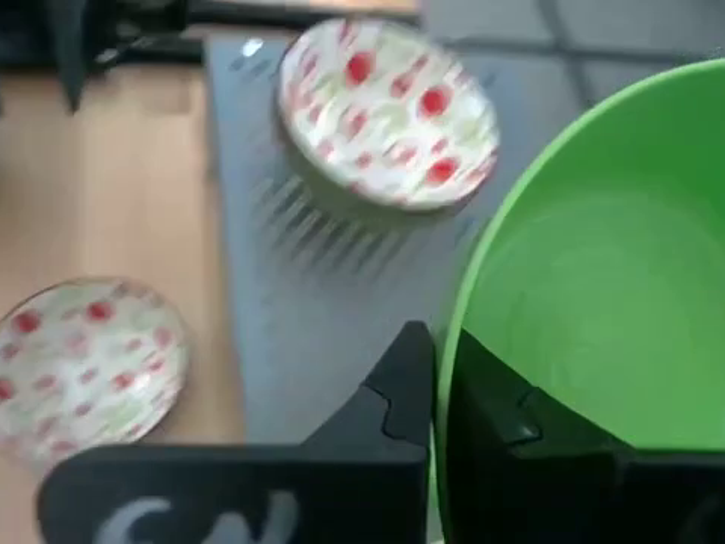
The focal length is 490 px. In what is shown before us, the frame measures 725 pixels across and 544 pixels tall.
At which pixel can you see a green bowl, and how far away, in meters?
[654, 287], 0.138 meters

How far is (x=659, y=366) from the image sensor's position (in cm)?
13.9

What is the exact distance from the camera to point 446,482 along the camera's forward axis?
8.5 cm

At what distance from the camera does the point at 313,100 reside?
0.294 meters

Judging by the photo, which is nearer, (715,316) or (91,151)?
(715,316)

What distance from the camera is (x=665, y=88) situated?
0.103 m

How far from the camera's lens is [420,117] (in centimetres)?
30.1

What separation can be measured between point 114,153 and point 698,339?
0.455m

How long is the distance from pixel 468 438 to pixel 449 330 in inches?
0.79

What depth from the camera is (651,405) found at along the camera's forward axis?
0.457ft

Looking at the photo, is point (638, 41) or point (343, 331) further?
point (638, 41)

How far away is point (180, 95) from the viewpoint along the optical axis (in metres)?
0.478

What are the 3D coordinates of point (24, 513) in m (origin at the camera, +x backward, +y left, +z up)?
(-0.331, 0.225, -0.161)

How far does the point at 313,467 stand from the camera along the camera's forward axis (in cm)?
3.5

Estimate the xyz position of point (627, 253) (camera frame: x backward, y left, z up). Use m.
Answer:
(-0.136, -0.075, 0.005)

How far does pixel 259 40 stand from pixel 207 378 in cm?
25.4

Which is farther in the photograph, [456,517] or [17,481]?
[17,481]

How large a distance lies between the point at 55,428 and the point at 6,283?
0.124 meters
